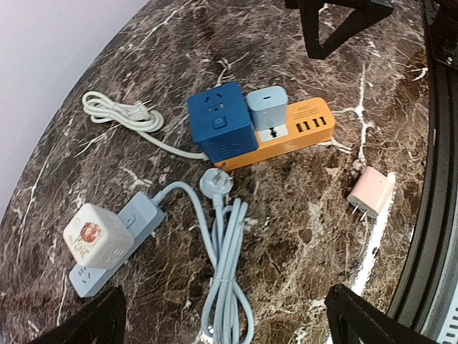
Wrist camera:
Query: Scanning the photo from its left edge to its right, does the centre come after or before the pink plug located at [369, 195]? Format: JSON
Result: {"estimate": "before"}
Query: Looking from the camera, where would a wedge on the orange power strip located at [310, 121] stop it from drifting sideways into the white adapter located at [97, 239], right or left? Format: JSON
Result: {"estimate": "left"}
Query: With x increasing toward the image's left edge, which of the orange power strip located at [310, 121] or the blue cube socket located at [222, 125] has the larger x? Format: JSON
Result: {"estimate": "the blue cube socket"}
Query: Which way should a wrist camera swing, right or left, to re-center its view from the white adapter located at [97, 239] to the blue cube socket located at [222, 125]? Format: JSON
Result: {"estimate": "right"}
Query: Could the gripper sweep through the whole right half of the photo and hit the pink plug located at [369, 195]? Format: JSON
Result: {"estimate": "yes"}
